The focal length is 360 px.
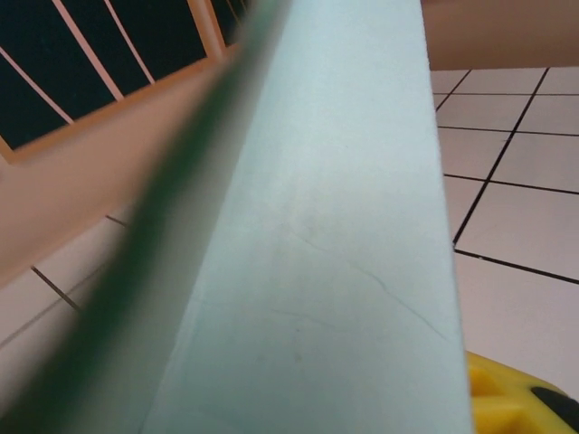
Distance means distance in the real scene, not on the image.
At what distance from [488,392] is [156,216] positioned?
41.7 cm

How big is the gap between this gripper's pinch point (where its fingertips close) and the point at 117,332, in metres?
0.257

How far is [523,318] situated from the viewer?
219 millimetres

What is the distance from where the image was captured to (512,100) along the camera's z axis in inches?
17.31

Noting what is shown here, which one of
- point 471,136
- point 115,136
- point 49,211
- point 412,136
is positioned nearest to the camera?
point 412,136

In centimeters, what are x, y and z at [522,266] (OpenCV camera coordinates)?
(16.5, 3.3, 24.9)

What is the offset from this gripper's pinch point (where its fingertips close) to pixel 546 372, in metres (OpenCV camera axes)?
(0.139, 0.049, 0.098)

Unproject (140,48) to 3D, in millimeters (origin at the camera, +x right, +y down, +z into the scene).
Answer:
(-202, -235, 488)

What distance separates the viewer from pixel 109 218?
459 mm

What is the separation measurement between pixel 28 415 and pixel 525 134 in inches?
20.08

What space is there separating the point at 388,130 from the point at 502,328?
7.87 inches

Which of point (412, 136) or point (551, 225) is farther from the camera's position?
point (551, 225)

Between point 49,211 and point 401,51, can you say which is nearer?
point 401,51

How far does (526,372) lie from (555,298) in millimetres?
59

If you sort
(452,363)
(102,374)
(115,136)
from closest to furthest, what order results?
1. (452,363)
2. (102,374)
3. (115,136)

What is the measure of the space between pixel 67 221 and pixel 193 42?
1.049 ft

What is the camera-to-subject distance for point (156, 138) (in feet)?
1.743

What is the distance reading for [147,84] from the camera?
50.4 cm

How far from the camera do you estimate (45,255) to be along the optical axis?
42.5cm

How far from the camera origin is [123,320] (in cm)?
30.7

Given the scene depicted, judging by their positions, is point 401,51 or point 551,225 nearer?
point 401,51

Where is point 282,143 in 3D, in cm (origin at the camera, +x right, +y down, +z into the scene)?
(-0.1, -1.6, 7.5)

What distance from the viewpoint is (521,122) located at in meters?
0.396

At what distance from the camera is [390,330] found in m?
0.052

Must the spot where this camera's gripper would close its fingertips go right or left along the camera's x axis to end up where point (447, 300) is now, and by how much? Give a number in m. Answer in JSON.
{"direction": "right", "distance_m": 0.022}

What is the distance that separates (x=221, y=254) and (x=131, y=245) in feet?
1.215

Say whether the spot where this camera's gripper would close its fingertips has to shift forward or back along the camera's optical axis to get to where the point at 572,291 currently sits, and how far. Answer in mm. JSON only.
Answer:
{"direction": "forward", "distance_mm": 131}
